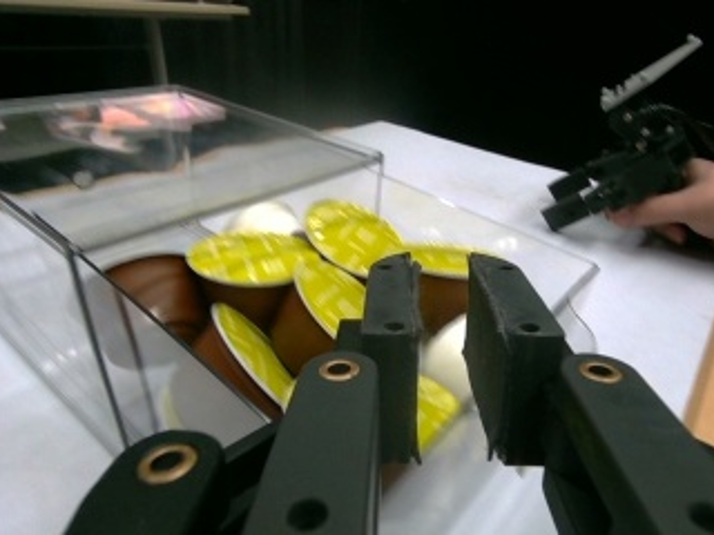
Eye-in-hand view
Question: Is pixel (317, 422) farther from the camera than pixel (576, 186)?
Answer: no

Question: Is pixel (554, 339) farther from the camera than pixel (681, 181)?
Answer: no

Question: Is pixel (520, 210) farther from the camera than pixel (68, 404)?
Answer: yes

